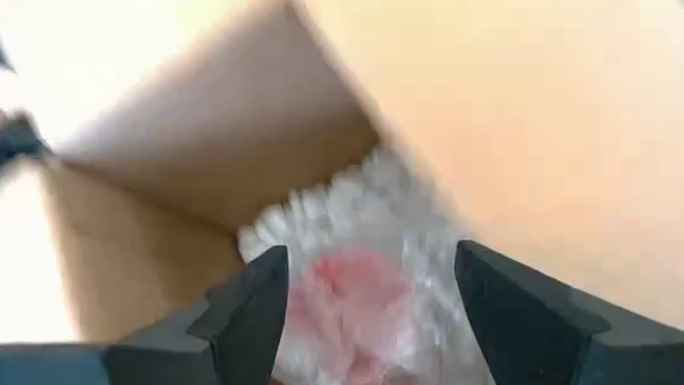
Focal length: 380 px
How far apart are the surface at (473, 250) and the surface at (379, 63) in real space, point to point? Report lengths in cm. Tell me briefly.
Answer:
Somewhere around 8.2 cm.
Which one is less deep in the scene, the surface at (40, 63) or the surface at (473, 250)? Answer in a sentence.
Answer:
The surface at (473, 250) is closer.
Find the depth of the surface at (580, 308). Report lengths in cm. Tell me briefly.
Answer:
Approximately 6.8 cm.
